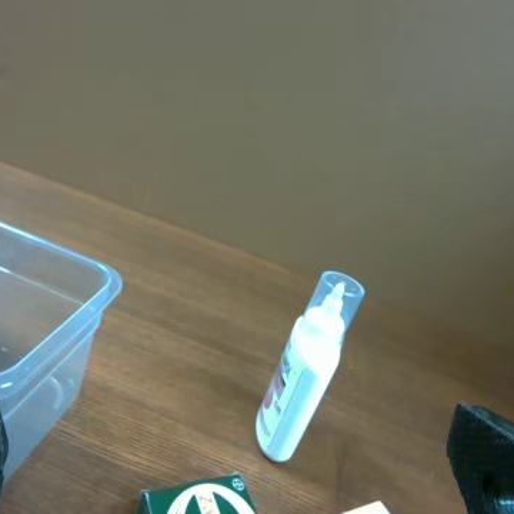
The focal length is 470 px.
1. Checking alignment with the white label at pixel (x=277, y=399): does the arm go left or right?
right
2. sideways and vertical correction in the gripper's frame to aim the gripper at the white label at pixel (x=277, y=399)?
right by 25 mm, then down by 154 mm
